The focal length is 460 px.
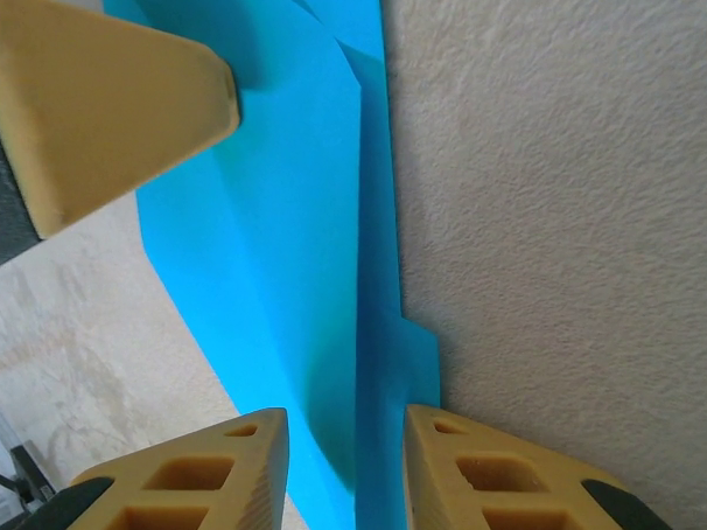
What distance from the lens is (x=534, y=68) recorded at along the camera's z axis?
62mm

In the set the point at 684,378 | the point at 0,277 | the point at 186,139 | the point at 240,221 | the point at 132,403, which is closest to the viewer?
the point at 684,378

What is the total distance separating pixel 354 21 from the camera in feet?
0.25

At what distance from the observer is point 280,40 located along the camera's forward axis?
86 mm

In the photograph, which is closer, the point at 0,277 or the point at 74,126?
the point at 74,126

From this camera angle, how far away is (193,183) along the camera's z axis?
12.1 cm

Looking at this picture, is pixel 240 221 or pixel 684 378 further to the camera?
pixel 240 221

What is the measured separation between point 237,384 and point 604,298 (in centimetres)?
10.5

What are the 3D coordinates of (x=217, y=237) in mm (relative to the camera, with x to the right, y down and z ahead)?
(-36, -7, 121)

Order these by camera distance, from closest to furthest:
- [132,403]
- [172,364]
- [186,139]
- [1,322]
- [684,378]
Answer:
[684,378] < [186,139] < [172,364] < [132,403] < [1,322]

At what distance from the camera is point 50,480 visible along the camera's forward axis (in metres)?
0.41

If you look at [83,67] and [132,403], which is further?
[132,403]

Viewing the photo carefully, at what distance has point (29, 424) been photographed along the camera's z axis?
398 millimetres

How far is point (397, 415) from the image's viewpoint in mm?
95

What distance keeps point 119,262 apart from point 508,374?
0.15 m

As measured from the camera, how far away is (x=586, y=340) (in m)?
0.07

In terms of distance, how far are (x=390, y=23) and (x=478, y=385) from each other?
6.4 cm

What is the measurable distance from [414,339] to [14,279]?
0.30 meters

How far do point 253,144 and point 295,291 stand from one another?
3.4cm

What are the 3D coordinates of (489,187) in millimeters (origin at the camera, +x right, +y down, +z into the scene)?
(21, -12, 72)

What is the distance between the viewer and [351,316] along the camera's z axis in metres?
0.09

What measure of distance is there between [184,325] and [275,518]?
0.08 meters

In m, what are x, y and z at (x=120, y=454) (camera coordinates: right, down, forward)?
(-0.124, 0.101, 0.242)
